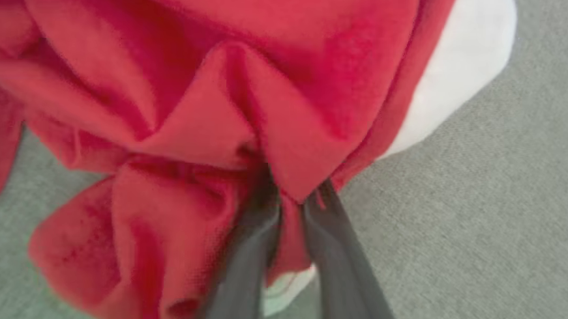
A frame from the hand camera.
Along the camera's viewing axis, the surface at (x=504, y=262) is 5.3 in out.
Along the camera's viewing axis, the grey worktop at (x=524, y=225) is 5.5 in out.
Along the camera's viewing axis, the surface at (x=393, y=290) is 4.7 in out.
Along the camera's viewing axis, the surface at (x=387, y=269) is 4.6 in out.
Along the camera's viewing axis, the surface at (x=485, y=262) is 5.2 in out.
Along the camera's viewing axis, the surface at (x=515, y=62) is 5.7 in out.
